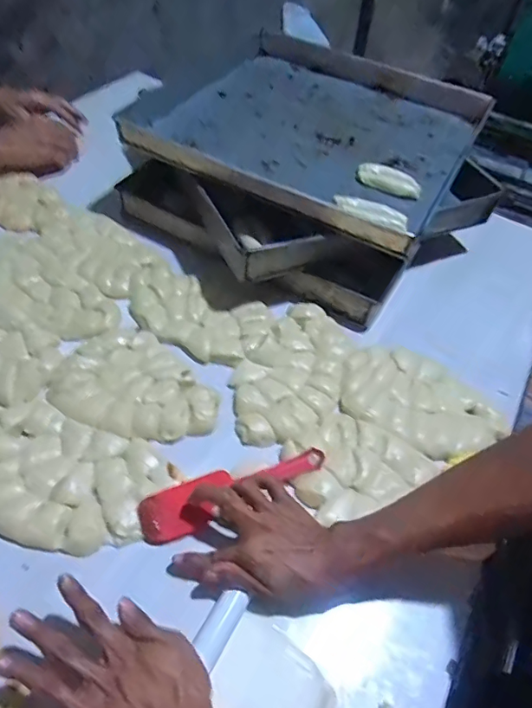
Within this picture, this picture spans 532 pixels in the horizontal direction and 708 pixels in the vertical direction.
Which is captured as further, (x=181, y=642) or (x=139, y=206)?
(x=139, y=206)

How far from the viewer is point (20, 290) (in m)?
0.675

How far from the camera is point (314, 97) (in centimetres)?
87.8

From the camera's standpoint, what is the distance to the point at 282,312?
2.347 ft

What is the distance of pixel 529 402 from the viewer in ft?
5.772

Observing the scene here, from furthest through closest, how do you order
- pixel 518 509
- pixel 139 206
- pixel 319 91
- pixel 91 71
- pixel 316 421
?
pixel 91 71 > pixel 319 91 > pixel 139 206 > pixel 316 421 > pixel 518 509

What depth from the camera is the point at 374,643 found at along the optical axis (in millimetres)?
464

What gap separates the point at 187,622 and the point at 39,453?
0.234 meters

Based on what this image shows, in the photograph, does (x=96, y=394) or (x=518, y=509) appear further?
(x=96, y=394)

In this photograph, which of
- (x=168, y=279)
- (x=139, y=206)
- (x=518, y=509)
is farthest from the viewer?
(x=139, y=206)

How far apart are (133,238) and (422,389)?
1.610 feet

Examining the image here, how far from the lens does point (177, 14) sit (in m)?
1.676

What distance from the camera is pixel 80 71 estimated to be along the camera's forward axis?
1.337m

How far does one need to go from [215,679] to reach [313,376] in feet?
1.120

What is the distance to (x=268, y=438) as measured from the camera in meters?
0.569

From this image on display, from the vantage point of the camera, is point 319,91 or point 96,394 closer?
point 96,394

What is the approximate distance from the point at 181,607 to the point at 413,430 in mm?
321

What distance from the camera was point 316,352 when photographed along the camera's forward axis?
656 millimetres

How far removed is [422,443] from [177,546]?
30.0 centimetres

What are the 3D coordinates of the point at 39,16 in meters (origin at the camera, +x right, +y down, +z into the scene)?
(-0.566, -0.846, 1.234)

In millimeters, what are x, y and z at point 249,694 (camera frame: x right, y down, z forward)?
(-15, 293, 424)

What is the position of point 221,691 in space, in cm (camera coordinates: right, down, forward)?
(-3.8, 29.0, 42.4)

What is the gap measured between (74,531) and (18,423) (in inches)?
5.77
